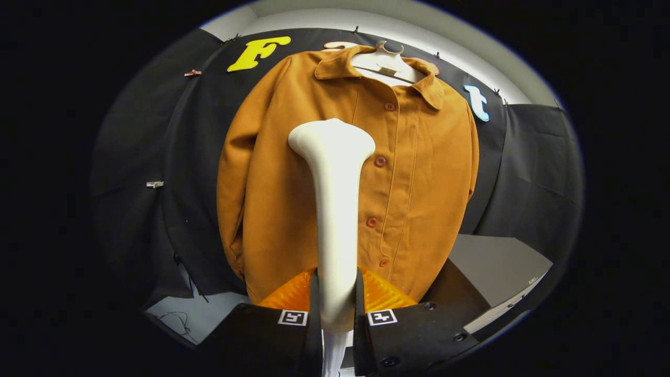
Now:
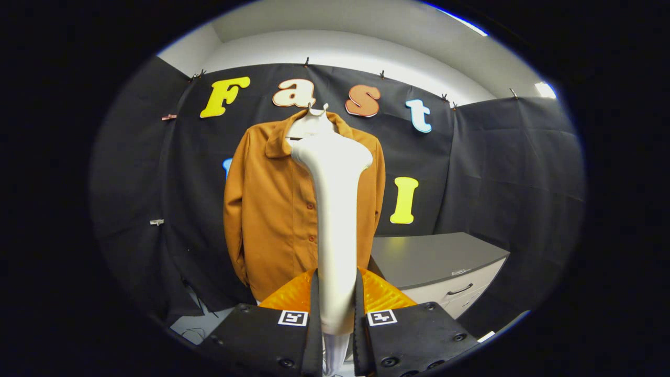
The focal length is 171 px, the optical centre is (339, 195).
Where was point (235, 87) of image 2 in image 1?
[273, 44]
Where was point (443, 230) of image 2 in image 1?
[487, 231]
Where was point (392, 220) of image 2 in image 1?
hidden
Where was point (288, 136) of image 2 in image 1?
[351, 63]
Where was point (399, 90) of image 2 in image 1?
[456, 74]
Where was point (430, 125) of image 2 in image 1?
[487, 115]
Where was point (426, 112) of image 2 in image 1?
[483, 101]
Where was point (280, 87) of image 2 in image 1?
[328, 46]
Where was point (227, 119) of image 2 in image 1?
[258, 73]
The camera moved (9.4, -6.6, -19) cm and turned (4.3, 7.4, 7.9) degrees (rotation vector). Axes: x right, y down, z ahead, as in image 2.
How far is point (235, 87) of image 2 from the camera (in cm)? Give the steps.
In image 1: (273, 44)
Lens distortion: too large to triangulate
Depth ≈ 63.6 cm
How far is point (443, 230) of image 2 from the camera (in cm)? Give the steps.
In image 1: (487, 231)
Lens distortion: too large to triangulate
Depth ≈ 101.0 cm
